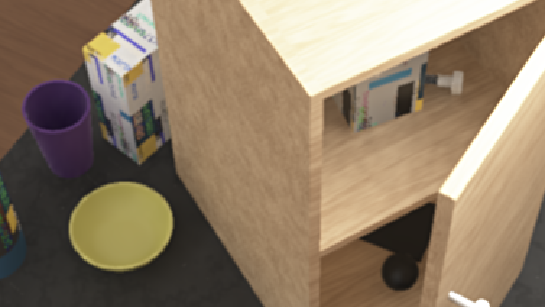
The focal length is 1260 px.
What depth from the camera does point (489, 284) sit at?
1237 mm

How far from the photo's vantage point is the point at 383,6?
99.8cm

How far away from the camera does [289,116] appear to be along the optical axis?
1015 mm

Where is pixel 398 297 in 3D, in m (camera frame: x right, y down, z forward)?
(0.139, 0.159, 1.383)

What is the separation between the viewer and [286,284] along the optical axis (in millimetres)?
1260

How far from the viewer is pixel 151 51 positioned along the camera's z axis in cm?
139.2

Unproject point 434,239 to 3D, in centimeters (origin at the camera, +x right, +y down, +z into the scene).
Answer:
(12.3, 6.5, 94.8)

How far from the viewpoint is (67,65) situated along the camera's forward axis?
2650mm

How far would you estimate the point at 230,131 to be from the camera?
3.933 ft

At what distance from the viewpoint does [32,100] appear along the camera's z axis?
4.745 feet
